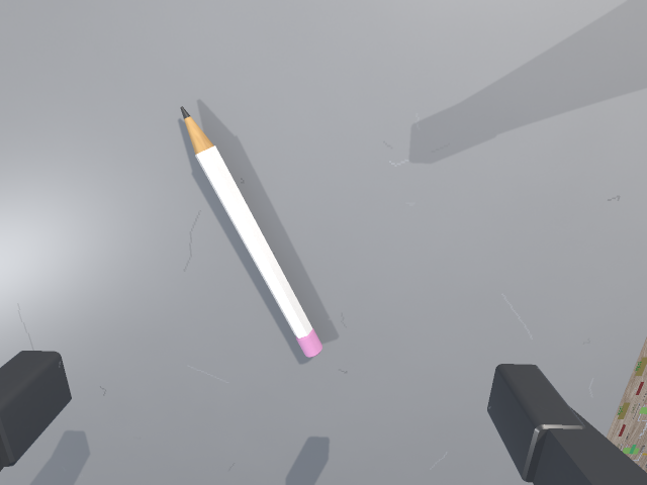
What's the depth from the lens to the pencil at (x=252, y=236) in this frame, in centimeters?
About 15.2 cm.
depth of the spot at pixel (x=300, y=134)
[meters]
Roughly 0.145 m from the viewpoint.
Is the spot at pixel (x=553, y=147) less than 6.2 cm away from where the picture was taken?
no
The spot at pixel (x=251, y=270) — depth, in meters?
The depth is 0.167 m.
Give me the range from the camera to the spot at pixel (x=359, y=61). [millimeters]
Roughly 135 mm from the viewpoint.
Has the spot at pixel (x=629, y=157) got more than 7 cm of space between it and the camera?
yes
